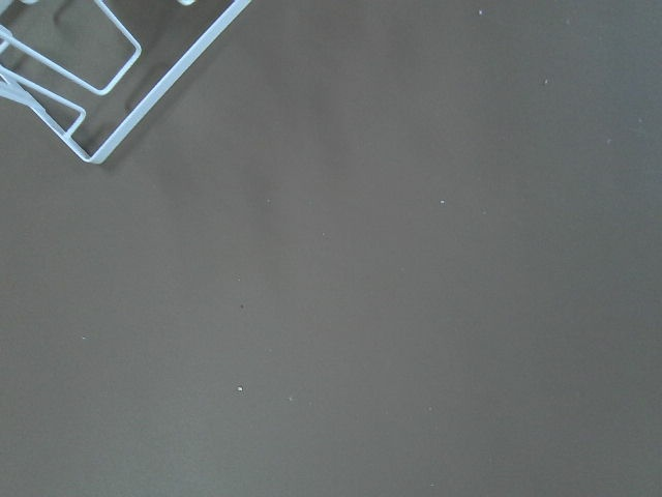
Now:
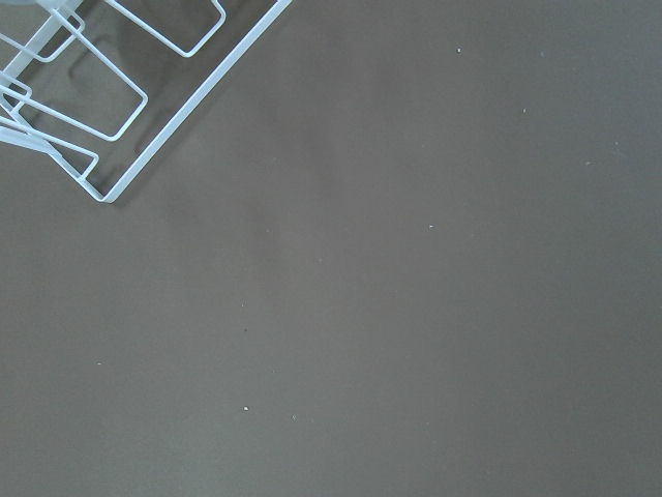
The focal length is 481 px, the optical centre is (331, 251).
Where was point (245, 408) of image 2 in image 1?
[239, 388]
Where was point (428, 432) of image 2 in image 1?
[431, 416]
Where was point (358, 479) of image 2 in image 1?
[356, 463]
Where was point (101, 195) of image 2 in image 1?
[88, 155]
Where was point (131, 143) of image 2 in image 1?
[122, 99]
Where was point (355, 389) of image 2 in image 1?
[356, 370]
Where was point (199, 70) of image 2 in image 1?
[198, 21]
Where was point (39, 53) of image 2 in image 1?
out of view
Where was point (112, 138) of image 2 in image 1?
[101, 91]
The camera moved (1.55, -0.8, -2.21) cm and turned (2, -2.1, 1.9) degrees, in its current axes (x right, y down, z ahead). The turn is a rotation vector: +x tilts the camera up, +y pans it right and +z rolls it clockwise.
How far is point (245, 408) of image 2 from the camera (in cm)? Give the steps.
Same point in image 1: (239, 388)
Lens distortion: small
Corrected for the turn = (239, 388) rotated by (-2, 2.1, -1.9) degrees = (261, 408)
Shift in x = 261 − 245 = 16 px
Pixels from centre = 261 − 331 = -70 px
Depth = (focal length × move right − pixels from centre × move ahead) / shift = (481 × 1.55 − (-70) × (-2.21)) / 16 = (745.55 − 154.7) / 16 = 590.85 / 16 = 36.9 cm
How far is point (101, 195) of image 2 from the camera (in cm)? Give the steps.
Same point in image 1: (88, 155)
Lens distortion: small
Corrected for the turn = (88, 155) rotated by (-2, 2.1, -1.9) degrees = (108, 181)
Shift in y = 181 − 195 = -14 px
Pixels from centre = 181 − 251 = -70 px
Depth = (focal length × move down − pixels from centre × move ahead) / shift = (481 × (-0.8) − (-70) × (-2.21)) / (-14) = (-384.8 − 154.7) / (-14) = -539.5 / (-14) = 38.5 cm
